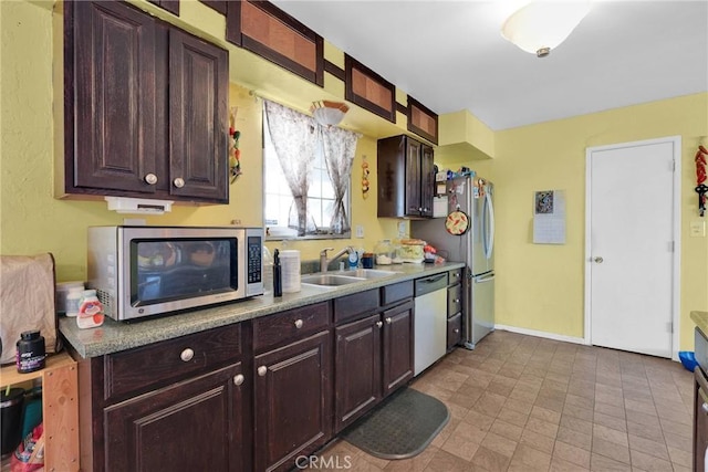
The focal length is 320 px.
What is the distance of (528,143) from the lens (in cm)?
370

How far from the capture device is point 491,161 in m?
3.96

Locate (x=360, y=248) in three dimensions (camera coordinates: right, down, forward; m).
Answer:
(0.06, 0.11, 2.94)

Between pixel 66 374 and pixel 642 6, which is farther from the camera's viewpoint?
pixel 642 6

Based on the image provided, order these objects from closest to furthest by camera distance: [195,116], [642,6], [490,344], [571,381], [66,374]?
[66,374], [195,116], [642,6], [571,381], [490,344]

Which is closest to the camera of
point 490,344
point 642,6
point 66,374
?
point 66,374

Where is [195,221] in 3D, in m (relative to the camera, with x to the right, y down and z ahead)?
(-0.87, -0.08, 1.76)

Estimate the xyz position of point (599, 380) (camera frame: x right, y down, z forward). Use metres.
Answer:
(1.96, 1.16, 2.57)

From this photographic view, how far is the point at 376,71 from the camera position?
2.40 metres

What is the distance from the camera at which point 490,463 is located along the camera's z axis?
1.66 meters

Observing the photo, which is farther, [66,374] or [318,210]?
[318,210]

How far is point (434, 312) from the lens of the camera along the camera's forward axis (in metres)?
2.71

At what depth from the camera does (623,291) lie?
317 cm

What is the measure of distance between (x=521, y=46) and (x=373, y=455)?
234cm

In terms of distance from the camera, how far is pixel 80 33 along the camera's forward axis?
1.13 metres

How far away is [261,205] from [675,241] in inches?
142

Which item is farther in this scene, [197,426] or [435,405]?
[435,405]

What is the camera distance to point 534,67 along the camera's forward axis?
7.88 feet

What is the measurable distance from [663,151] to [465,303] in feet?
7.50

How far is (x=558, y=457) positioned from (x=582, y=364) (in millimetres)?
1529

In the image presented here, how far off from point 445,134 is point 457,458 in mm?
2768

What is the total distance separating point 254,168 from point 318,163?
2.23 feet

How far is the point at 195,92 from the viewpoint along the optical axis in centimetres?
144
